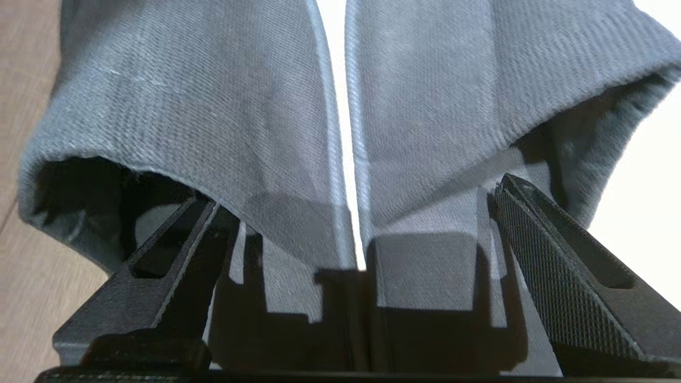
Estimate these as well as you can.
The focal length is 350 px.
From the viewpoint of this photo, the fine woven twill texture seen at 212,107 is 92 millimetres away.
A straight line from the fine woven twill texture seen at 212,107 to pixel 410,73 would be 79 millimetres long.
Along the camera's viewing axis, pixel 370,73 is 141 millimetres out.
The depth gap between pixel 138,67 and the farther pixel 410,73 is 50 millimetres.
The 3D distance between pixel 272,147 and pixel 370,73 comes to 56 millimetres.
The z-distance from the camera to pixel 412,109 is 131 millimetres.
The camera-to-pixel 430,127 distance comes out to 126 millimetres.
